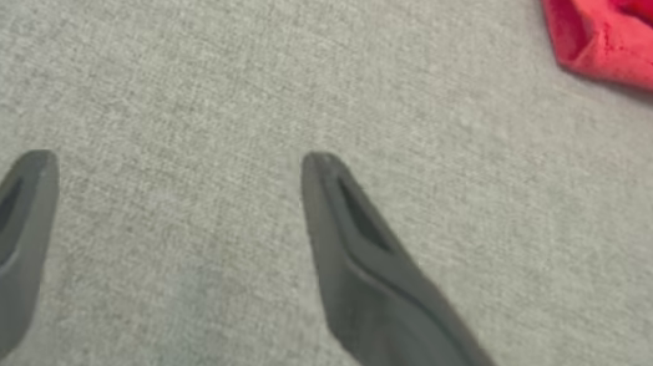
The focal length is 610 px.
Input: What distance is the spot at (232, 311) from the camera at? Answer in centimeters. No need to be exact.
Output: 13 centimeters.
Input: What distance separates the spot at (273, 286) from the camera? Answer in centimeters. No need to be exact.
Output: 13 centimeters.
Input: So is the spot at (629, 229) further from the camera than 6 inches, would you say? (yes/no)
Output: Yes.
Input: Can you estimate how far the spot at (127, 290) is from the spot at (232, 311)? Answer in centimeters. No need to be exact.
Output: 2 centimeters.
